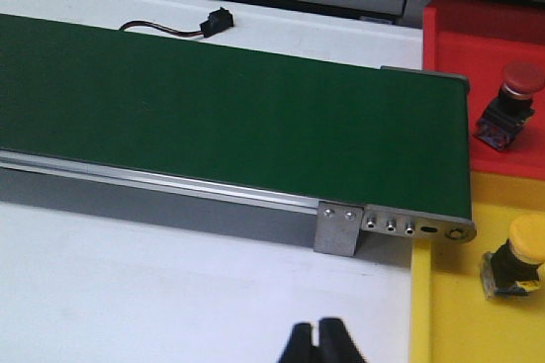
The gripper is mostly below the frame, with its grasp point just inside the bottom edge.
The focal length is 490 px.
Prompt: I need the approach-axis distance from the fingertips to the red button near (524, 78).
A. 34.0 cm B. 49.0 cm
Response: A

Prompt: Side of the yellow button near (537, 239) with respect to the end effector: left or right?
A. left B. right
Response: B

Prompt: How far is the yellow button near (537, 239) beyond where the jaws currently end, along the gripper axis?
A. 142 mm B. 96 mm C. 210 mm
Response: C

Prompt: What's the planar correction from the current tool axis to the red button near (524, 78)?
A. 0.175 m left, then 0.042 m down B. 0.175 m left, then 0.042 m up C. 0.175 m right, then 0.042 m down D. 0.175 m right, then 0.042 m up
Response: D

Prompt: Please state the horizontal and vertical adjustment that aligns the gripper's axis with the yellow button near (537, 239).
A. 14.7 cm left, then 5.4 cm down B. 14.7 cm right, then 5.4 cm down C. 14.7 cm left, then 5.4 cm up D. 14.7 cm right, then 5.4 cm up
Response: B

